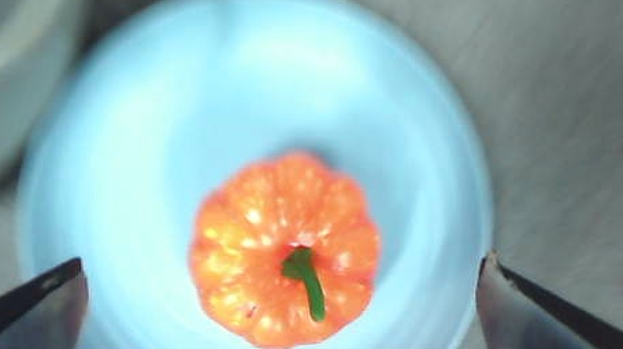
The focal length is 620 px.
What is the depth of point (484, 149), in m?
0.293
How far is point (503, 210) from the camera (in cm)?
28.9
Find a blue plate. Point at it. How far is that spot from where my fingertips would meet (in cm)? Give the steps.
Where the fingertips would meet: at (283, 274), depth ~ 13.4 cm
Blue plate: at (227, 75), depth ~ 29.6 cm
Ahead = object depth - fingertip depth = 29.6 - 13.4 = 16.2 cm
Right of the fingertips ~ -2.7 cm
Down from the fingertips ~ -6.4 cm
Distance = sqrt(ahead**2 + right**2 + down**2) = sqrt(16.2**2 + (-2.7)**2 + (-6.4)**2) = 17.6 cm
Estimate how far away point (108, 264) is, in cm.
28.3
